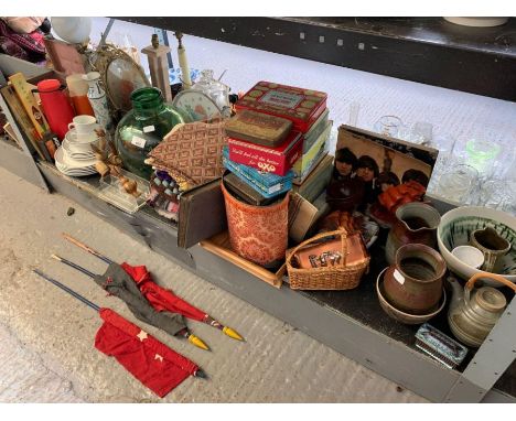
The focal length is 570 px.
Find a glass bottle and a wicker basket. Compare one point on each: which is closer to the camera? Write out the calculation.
Glass bottle: pixel (144, 129), depth ≈ 203.6 cm
Wicker basket: pixel (326, 273), depth ≈ 169.2 cm
Comparison: 169.2 < 203.6
Closer: wicker basket
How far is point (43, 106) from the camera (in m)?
2.248
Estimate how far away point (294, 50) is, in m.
1.144
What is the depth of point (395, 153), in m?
1.790
